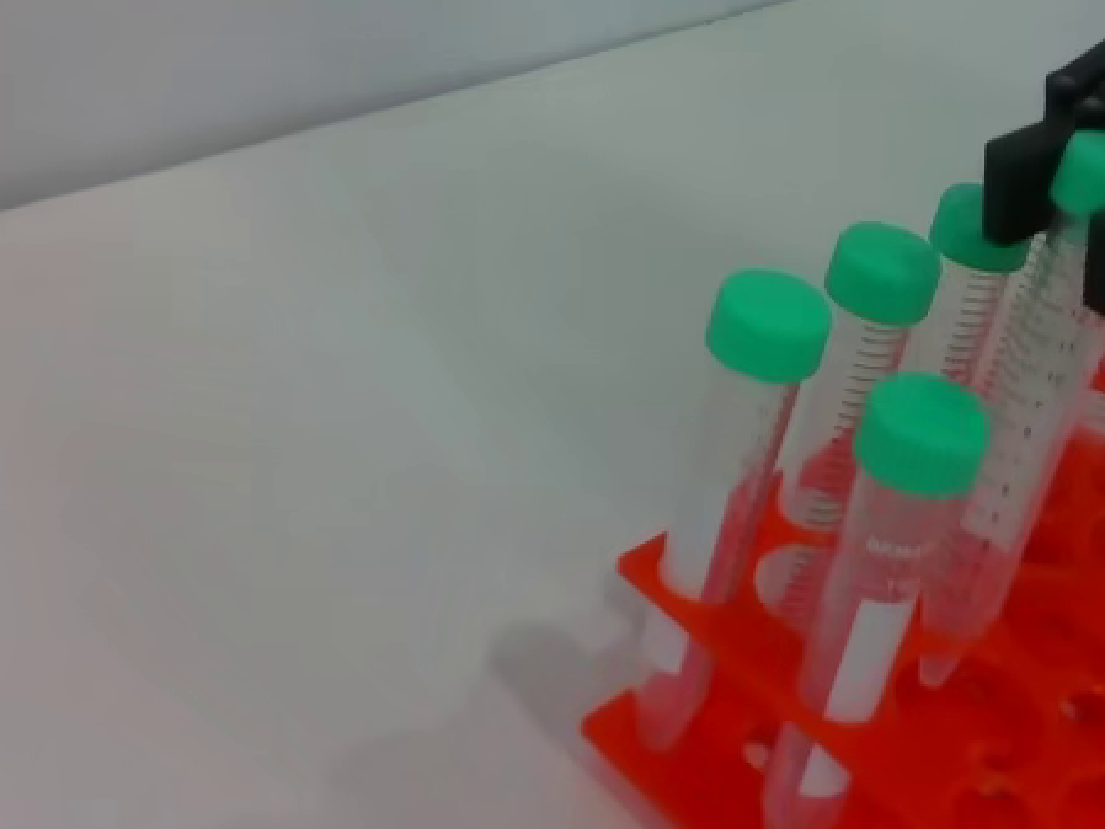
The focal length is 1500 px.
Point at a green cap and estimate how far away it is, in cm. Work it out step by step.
Pixel: (924, 434)
Edge pixels: (863, 415), (982, 455)
Apparent span = √((982 − 863)² + (455 − 415)²) = 126 px
Real span ≈ 1.9 cm
Depth = focal length × real span / apparent span = 1500 × 1.9 / 126 = 22.6 cm
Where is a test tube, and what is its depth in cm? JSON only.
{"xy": [769, 323], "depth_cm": 25.1}
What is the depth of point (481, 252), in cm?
46.9
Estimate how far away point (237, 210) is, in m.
0.459
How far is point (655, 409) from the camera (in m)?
0.420
